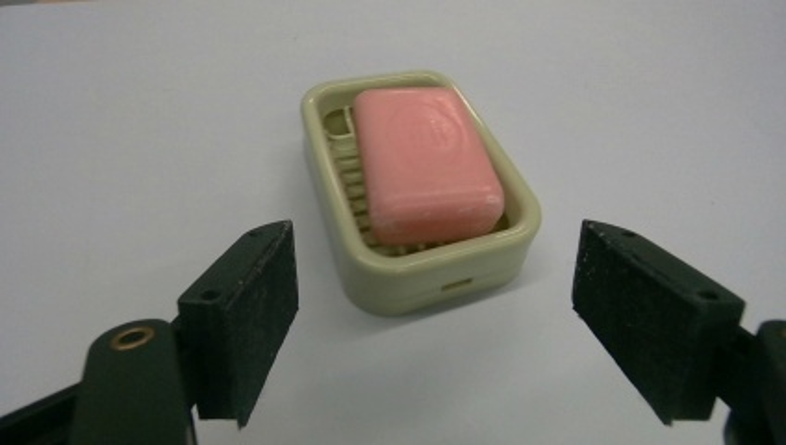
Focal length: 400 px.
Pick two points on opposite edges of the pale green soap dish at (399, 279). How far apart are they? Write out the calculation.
Actual size ≈ 8.6 cm
Edges: (323, 209), (507, 158)
Apparent size = √((507 − 323)² + (209 − 158)²) = 191 px
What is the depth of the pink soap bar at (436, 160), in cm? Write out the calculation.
Actual size ≈ 5.2 cm
Edges: (364, 172), (487, 153)
Apparent size = √((487 − 364)² + (172 − 153)²) = 124 px
Distance = focal length × actual size / apparent size = 400 × 5.2 / 124 = 16.8 cm
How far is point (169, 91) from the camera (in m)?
0.252
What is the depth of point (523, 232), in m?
0.160
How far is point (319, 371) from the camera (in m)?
0.154
